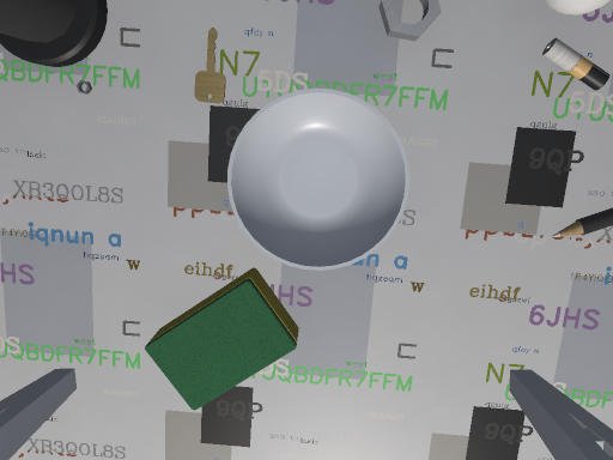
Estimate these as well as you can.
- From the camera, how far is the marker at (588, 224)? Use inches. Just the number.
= 15.3
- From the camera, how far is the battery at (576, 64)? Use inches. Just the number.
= 14.3
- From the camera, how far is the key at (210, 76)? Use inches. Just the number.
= 15.2
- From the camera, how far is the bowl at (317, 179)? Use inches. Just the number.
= 15.7
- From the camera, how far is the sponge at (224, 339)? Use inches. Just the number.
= 15.5
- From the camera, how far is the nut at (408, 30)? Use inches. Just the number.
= 14.0
